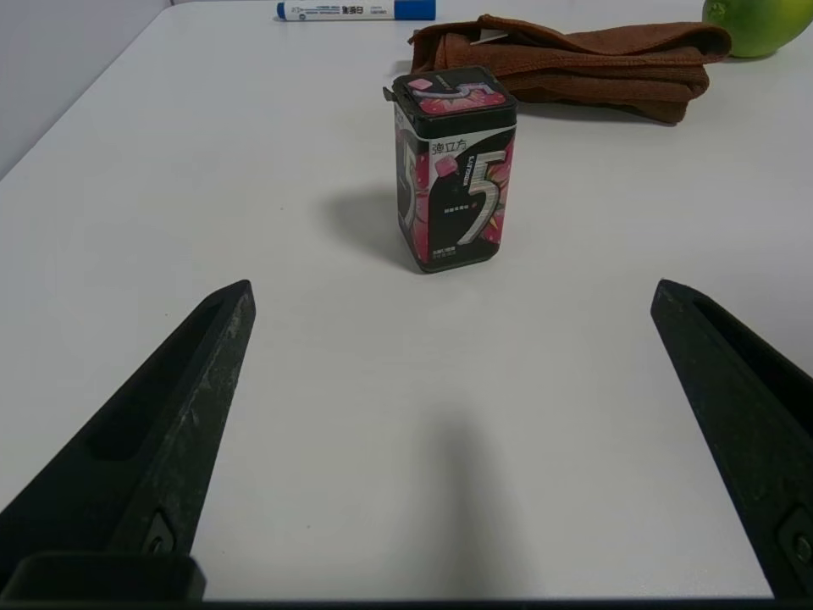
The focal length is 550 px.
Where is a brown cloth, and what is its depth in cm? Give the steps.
Location: (629, 66)
Endpoints: (412, 62), (706, 74)
Size in pixels = sqrt((706 - 412)^2 + (74 - 62)^2) = 294 px
Actual size: about 19.5 cm
Depth = focal length * actual size / size in pixels = 550 * 19.5 / 294 = 36.5 cm
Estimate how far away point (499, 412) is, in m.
0.211
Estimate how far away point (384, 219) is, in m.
0.296
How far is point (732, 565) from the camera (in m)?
0.170
